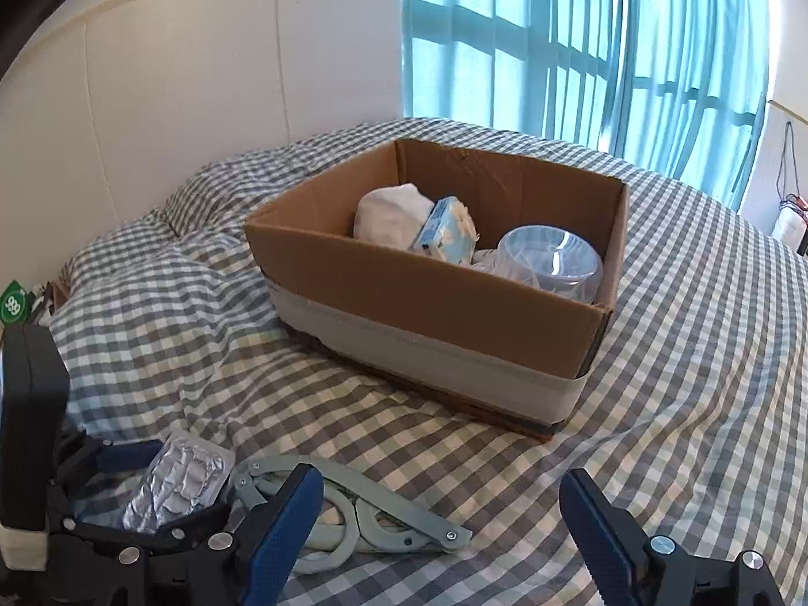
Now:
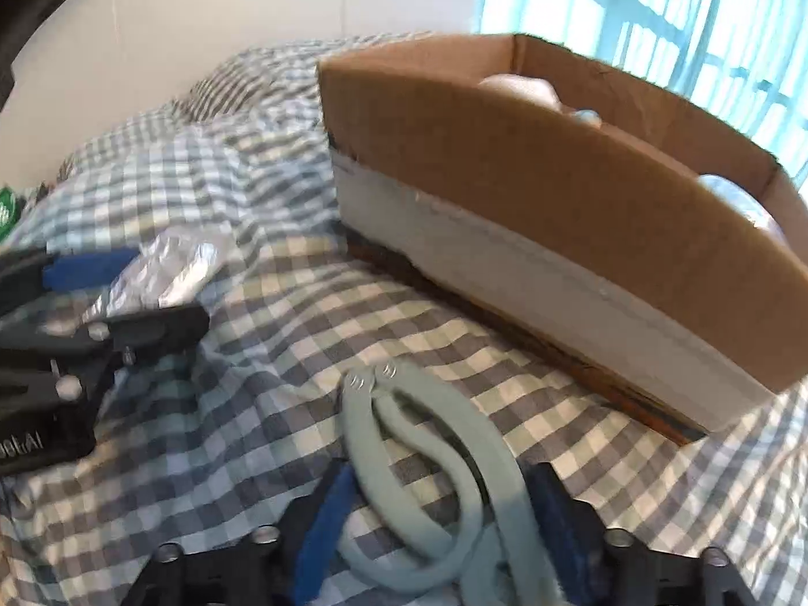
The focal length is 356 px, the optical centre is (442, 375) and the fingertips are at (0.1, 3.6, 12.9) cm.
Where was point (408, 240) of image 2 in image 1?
[318, 330]
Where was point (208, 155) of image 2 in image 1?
[187, 271]
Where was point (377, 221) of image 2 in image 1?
[299, 320]
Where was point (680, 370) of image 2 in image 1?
[511, 386]
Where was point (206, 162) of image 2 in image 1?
[187, 278]
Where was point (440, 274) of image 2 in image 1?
[342, 350]
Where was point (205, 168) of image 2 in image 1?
[187, 283]
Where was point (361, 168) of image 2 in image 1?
[281, 288]
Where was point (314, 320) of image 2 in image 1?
[265, 388]
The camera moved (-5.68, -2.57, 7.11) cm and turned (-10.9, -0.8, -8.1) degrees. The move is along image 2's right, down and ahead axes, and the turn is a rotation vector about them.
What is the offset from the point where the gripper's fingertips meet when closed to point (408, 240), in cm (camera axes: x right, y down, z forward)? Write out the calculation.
Match in image 1: (318, 330)
Lens distortion: too large to triangulate
Estimated depth ≈ 14.1 cm
Right of the camera ≈ -1.4 cm
Down from the camera ≈ -5.7 cm
From the fingertips = (right, down, depth) - fingertips = (-1.4, -5.7, 14.1) - (0.1, 3.6, 12.9) = (-1.5, -9.3, 1.2) cm
Between the fingers? no
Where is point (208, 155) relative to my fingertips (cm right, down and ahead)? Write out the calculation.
Match in image 1: (187, 271)
Lens distortion: too large to triangulate
Estimated depth ≈ 17.8 cm
Right of the camera ≈ -17.0 cm
Down from the camera ≈ -15.9 cm
From the fingertips = (right, down, depth) - fingertips = (-17.0, -15.9, 17.8) - (0.1, 3.6, 12.9) = (-17.1, -19.5, 4.9) cm
Between the fingers? no
